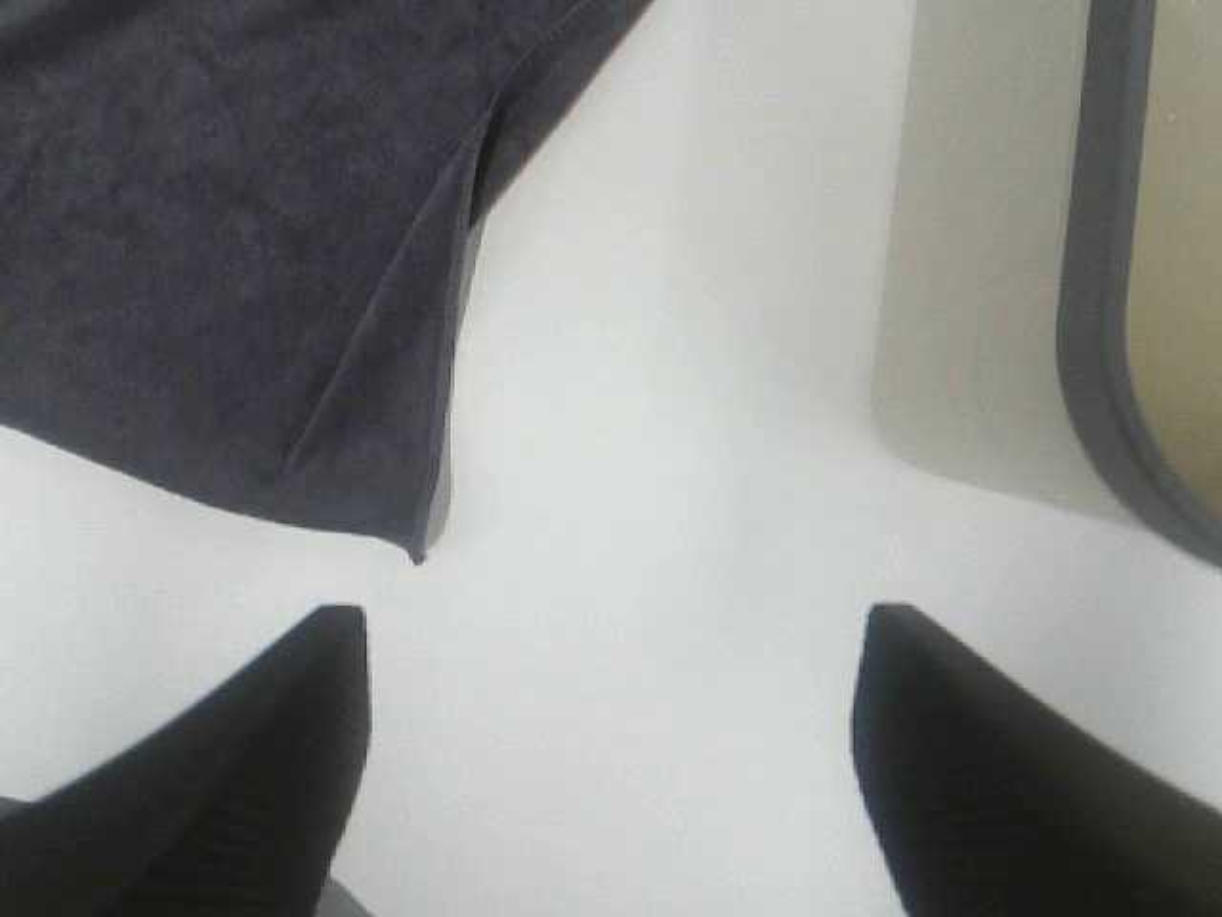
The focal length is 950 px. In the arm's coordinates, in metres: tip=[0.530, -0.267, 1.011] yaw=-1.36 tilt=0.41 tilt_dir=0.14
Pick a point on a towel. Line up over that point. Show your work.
Towel: pixel (247, 247)
Going straight down, the gripper lands at: (575, 529)
Error right in the image ≈ -0.132 m
Error up in the image ≈ 0.113 m
Image right, in the arm's axes = (cos(yaw), sin(yaw)) = (cos(-1.36), sin(-1.36)) = (0.209, -0.978)
Image up, in the arm's axes = (-sin(yaw), cos(yaw)) = (0.978, 0.209)
Move = error right * image right + error up * image up = -0.132 * (0.209, -0.978) + 0.113 * (0.978, 0.209) = (0.083, 0.153) m
Target = tip + move = (0.530, -0.267) + (0.083, 0.153) = (0.613, -0.114) m
Length of the move = sqrt(0.083^2 + 0.153^2) = 0.174 m
Lined up before moving (within 0.02 m)? 0.174 >= 0.02, so no
